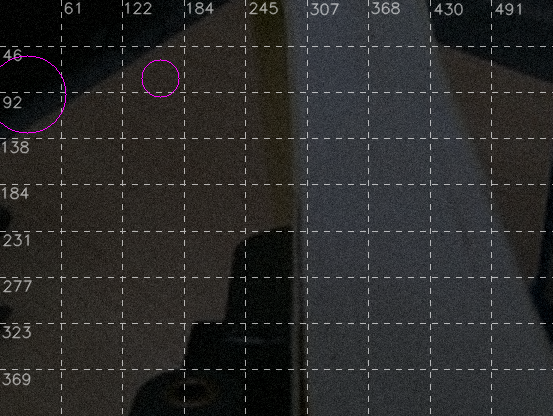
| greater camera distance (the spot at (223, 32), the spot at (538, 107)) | spot at (223, 32) |
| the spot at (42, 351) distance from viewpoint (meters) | 0.431 |
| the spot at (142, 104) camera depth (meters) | 0.607 |
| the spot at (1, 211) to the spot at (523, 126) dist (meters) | 0.393 |
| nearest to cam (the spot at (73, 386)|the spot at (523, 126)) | spot at (73, 386) |
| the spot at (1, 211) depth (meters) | 0.509 |
